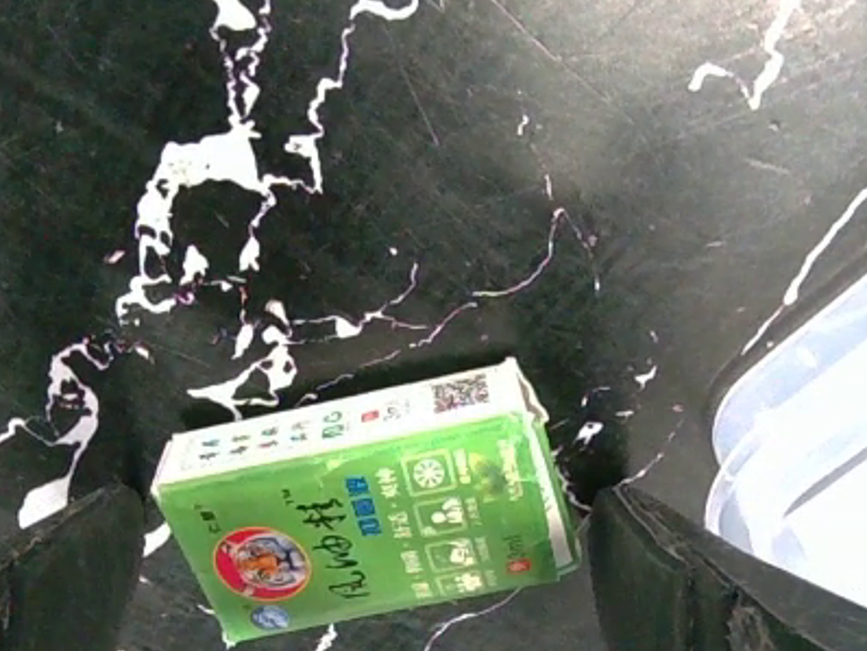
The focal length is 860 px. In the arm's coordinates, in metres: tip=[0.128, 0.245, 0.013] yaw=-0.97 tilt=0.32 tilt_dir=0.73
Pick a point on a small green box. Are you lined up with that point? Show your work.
Small green box: at (406, 495)
Going straight down, the gripper lands at: (364, 500)
Gap right in the picture: about 0.007 m
Gap up in the picture: about 0.016 m
Picture right, in the arm's axes = (cos(yaw), sin(yaw)) = (cos(-0.97), sin(-0.97)) = (0.565, -0.825)
Picture up, in the arm's axes = (-sin(yaw), cos(yaw)) = (0.825, 0.565)
Move = gap right * picture right + gap up * picture up = 0.007 * (0.565, -0.825) + 0.016 * (0.825, 0.565) = (0.017, 0.003) m
Goal = tip + move = (0.128, 0.245) + (0.017, 0.003) = (0.145, 0.248) m
Length of the move = sqrt(0.017^2 + 0.003^2) = 0.017 m
Lined up (within 0.02 m)? 0.017 < 0.02, so yes
